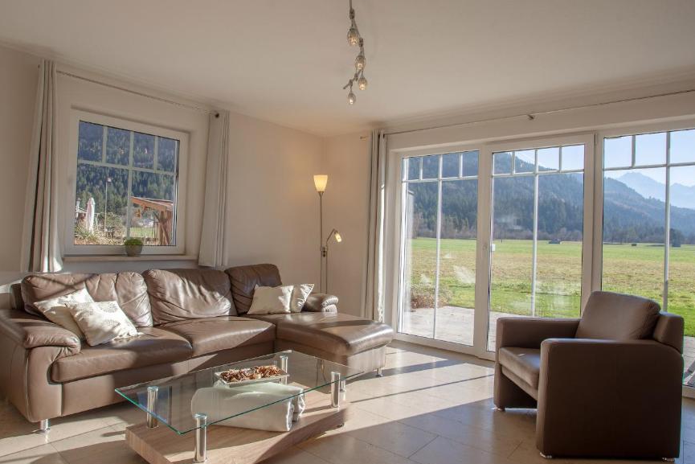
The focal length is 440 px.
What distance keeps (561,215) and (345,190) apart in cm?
254

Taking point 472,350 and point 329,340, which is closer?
point 329,340

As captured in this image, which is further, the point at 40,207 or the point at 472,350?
the point at 472,350

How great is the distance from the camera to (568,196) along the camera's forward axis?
169 inches

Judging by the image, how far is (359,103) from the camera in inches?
183

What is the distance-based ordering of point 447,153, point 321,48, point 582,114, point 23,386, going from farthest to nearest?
point 447,153 > point 582,114 > point 321,48 > point 23,386

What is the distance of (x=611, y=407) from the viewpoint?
2.61 m

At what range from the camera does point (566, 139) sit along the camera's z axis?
168 inches

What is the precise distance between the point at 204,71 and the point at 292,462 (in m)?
3.15

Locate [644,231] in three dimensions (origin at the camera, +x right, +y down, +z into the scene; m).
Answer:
(2.57, -0.01, 3.94)

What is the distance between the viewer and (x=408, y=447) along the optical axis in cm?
264

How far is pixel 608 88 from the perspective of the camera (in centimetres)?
397

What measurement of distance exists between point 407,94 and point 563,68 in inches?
53.1

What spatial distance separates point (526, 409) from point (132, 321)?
124 inches

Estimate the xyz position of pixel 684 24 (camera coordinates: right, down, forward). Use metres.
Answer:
(2.10, -1.29, 2.85)

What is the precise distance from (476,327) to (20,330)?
13.1 feet

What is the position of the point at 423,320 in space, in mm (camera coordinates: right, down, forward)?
(878, 1032, 5209)

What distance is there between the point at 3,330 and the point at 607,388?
3771mm

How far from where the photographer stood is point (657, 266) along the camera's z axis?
3887mm

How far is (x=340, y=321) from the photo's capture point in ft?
13.4

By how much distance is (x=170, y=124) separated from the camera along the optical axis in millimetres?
4389

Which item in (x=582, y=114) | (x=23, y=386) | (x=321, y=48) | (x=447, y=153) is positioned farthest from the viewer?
(x=447, y=153)
